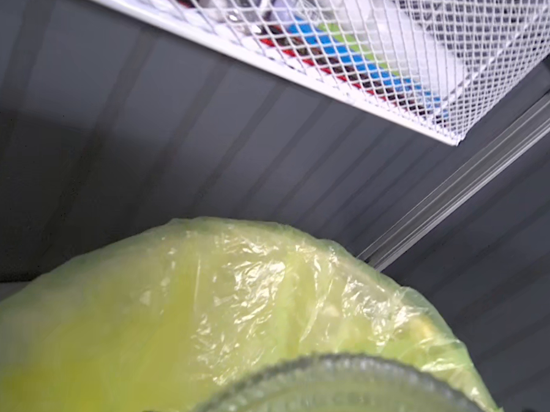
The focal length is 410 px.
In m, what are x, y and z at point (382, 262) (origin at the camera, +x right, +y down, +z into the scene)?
(0.208, 0.101, 0.763)

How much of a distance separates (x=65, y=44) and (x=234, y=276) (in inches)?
7.06

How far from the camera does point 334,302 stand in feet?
0.70

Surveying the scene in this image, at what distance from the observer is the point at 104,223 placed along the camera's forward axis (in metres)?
0.41

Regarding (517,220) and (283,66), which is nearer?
(283,66)

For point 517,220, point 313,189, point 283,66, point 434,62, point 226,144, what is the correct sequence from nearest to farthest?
point 283,66
point 434,62
point 226,144
point 313,189
point 517,220

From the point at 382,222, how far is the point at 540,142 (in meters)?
0.27

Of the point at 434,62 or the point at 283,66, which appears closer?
the point at 283,66

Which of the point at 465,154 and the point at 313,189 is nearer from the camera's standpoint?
the point at 313,189

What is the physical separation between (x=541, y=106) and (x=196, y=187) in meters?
0.49

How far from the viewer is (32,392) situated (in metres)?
0.12

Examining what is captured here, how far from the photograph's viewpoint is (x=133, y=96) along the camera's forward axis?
31.1 cm

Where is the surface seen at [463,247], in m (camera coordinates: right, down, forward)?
(0.319, 0.067, 0.654)

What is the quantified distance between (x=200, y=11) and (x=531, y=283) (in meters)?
0.62

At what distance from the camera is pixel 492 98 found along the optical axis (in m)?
0.24

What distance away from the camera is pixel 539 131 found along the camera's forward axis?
0.56 m

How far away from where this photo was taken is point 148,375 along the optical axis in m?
0.17

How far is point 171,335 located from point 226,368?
1.47 inches

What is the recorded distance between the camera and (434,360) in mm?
217

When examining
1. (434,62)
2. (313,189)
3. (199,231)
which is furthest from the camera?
(313,189)

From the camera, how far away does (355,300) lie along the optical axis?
0.21 meters

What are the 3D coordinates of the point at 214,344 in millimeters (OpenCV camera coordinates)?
(-24, 56, 184)

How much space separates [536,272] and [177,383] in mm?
581
